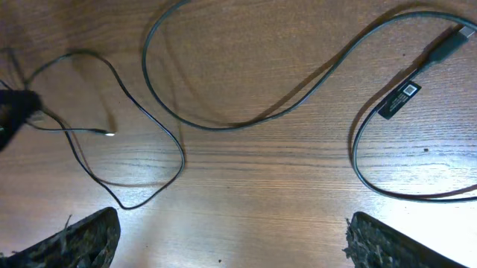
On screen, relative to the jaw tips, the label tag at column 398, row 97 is higher.
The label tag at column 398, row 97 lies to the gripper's right.
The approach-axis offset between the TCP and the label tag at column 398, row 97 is 0.132 meters.
